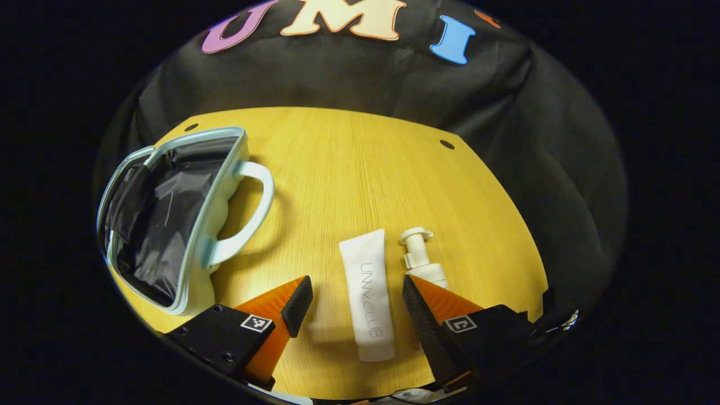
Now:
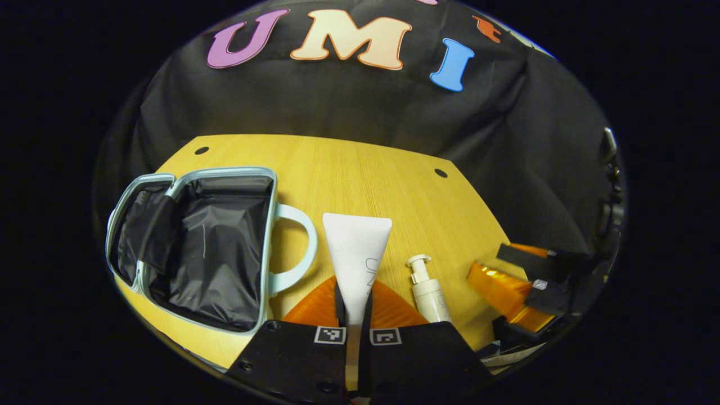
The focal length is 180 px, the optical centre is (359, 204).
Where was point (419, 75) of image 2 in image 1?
[418, 46]
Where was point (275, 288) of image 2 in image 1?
[212, 259]
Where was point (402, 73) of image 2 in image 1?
[399, 44]
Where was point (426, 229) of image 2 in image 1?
[428, 199]
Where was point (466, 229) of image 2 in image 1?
[477, 204]
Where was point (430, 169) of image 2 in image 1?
[435, 140]
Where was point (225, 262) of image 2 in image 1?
[179, 230]
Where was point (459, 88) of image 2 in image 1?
[463, 61]
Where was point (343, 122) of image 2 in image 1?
[338, 91]
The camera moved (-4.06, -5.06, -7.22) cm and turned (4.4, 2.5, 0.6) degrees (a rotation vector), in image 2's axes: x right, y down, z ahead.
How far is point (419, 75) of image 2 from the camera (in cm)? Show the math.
In image 1: (418, 46)
Lens distortion: too large to triangulate
Depth by eye: about 44.5 cm
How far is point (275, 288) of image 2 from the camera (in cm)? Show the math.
In image 1: (212, 259)
Lens distortion: too large to triangulate
Depth by eye: about 18.5 cm
